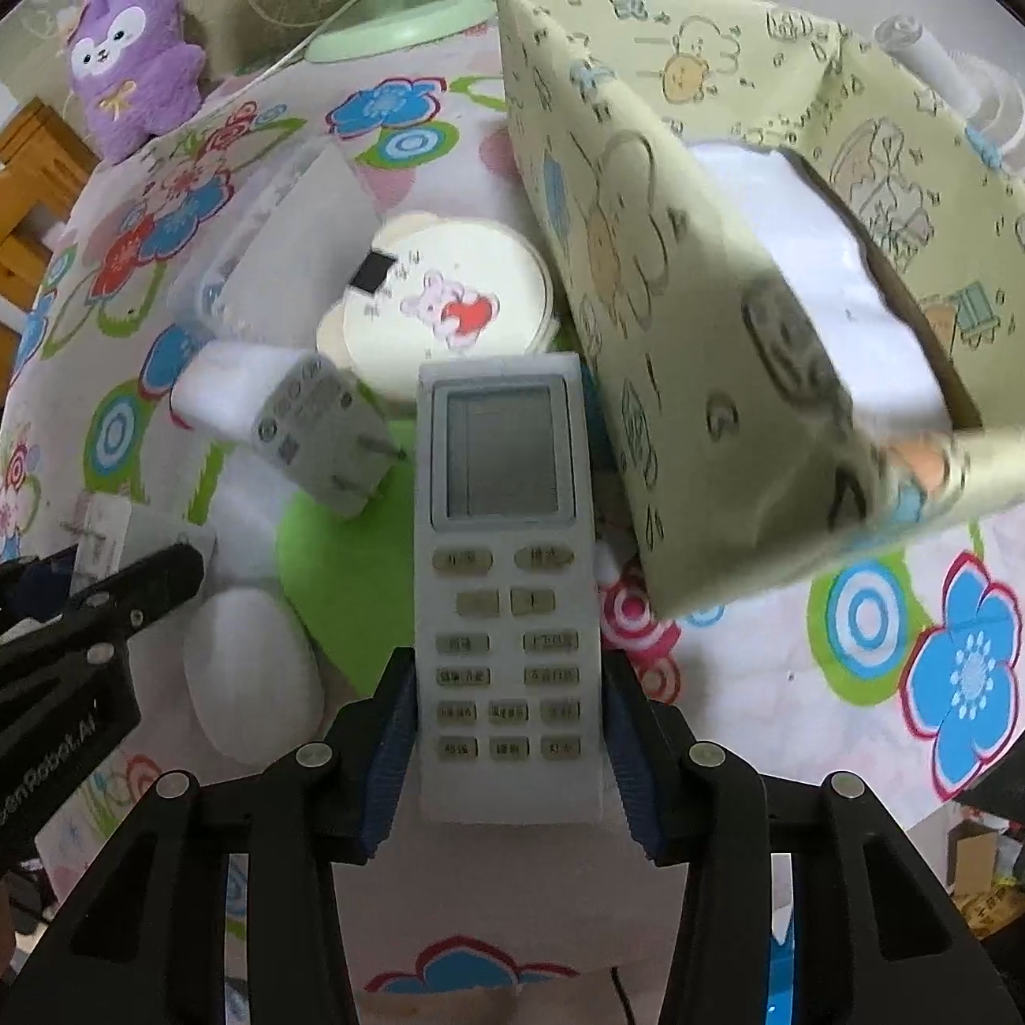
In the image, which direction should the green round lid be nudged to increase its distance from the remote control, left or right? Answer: Left.
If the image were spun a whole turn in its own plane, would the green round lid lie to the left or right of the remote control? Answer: Left.
